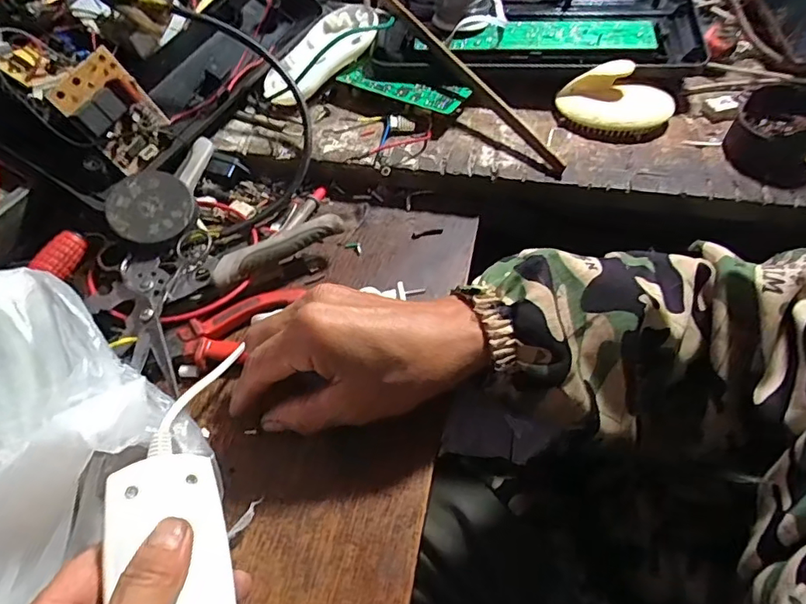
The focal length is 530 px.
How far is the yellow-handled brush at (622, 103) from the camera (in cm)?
43.8
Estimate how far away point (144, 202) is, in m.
0.37
